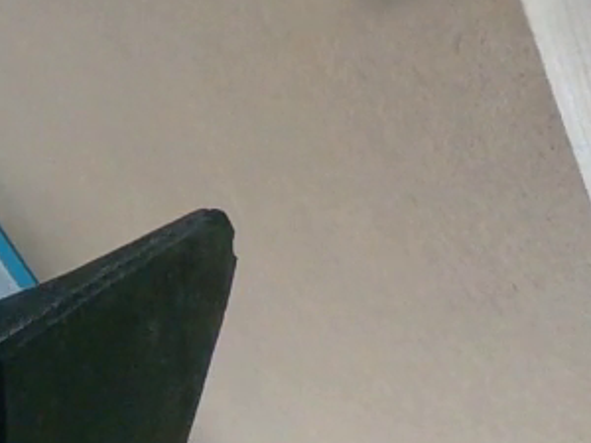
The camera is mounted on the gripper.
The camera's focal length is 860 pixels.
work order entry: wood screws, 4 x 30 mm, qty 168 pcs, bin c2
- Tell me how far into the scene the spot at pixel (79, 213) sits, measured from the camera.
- ~40.3 cm
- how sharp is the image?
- a bit soft and grainy
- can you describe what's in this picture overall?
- it's a close view of a plain tan or light brown surface that fills most of the frame. a dark, blunt-tipped shape comes in from the lower left, with a bit of something blue and pale behind it. there's also a pale strip cutting across the upper right corner.
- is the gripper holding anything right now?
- it doesn't look like it's holding anything that can be seen here.
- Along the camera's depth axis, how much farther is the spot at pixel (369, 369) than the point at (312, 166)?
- ~4.8 cm
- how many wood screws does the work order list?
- it lists 168 pcs of wood screws.
